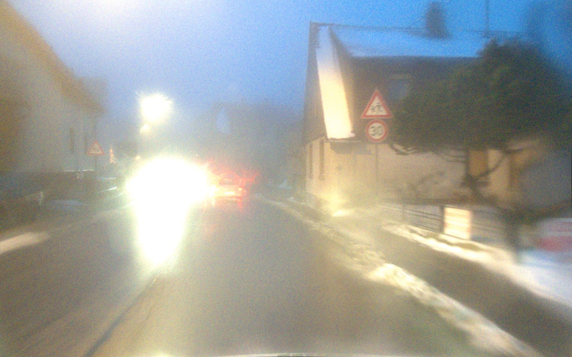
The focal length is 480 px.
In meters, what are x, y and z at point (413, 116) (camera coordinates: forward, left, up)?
(12.98, -3.32, 1.52)

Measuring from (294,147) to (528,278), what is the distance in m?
19.6

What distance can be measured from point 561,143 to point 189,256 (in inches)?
278

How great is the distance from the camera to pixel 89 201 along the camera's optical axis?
22674 millimetres

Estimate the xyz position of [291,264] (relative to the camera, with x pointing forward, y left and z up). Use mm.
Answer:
(8169, -9, -1445)

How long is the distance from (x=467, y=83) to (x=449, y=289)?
5379 millimetres

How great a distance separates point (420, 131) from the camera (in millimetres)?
11425

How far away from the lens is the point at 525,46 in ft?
32.0

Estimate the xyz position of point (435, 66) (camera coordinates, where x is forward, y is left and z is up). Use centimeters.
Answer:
(1656, -497, 359)

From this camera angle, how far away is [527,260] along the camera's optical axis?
706 centimetres

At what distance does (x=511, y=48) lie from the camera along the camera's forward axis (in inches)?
399

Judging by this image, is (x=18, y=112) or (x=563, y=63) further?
(x=18, y=112)

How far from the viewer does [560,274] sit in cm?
665

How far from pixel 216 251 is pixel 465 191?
7697 millimetres

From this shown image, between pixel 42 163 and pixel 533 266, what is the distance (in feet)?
71.0

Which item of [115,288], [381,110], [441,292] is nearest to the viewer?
[441,292]

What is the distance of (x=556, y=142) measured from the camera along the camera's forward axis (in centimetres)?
859

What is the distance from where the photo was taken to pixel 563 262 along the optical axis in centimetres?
707

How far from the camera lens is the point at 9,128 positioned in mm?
17723

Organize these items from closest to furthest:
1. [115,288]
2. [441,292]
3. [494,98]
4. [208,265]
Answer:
[441,292] → [115,288] → [208,265] → [494,98]

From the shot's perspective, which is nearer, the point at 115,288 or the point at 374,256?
the point at 115,288

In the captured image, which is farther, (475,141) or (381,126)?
(381,126)

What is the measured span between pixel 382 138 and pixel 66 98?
1689 cm
